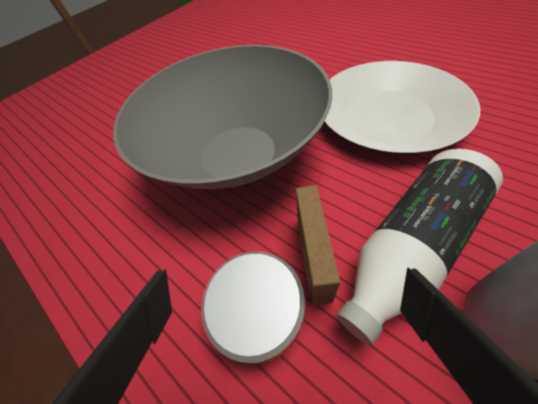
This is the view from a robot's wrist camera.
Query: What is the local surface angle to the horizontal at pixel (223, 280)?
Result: About 0 deg
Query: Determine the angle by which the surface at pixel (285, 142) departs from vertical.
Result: About 45 deg
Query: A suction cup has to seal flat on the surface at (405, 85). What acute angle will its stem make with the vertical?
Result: About 32 deg
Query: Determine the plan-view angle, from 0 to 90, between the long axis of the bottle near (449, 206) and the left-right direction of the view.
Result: About 46 deg
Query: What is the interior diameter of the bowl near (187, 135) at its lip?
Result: About 23 centimeters
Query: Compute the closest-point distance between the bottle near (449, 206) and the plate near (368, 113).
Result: About 2 centimeters
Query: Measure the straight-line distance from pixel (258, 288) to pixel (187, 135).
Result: About 23 centimeters
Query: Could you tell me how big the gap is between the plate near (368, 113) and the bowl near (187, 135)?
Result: About 3 centimeters
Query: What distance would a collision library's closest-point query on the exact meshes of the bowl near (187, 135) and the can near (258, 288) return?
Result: About 6 centimeters
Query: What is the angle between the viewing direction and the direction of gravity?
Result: About 35 deg
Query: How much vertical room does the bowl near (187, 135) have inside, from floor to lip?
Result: About 8 centimeters
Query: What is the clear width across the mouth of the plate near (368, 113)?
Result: About 19 centimeters
